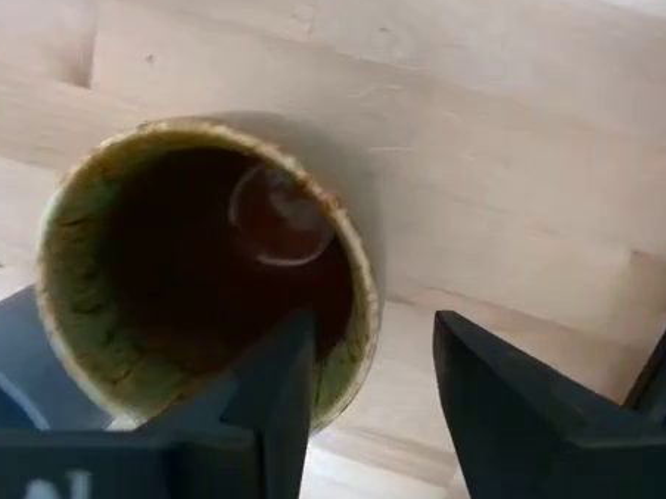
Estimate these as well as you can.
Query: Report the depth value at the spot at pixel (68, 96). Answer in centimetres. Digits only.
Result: 23.1
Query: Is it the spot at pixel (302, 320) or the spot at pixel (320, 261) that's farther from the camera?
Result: spot at pixel (320, 261)
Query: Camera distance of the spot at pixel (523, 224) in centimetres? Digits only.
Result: 22.3
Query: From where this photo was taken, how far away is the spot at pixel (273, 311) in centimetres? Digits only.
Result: 21.2
